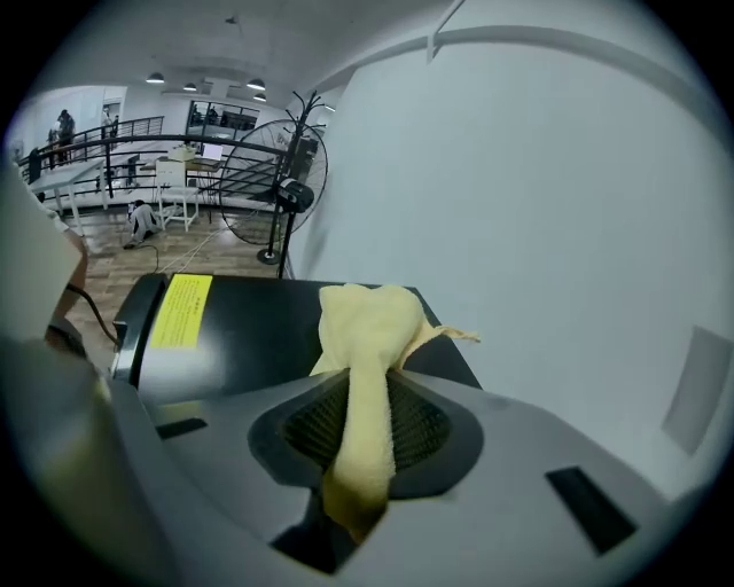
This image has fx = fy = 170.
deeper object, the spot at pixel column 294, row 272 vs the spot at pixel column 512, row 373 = The spot at pixel column 294, row 272.
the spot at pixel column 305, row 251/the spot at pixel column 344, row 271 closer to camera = The spot at pixel column 344, row 271.
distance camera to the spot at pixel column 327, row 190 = 1.195 metres.
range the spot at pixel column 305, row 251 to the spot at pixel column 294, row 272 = 0.394 metres.
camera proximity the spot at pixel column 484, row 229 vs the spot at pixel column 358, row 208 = The spot at pixel column 484, row 229.
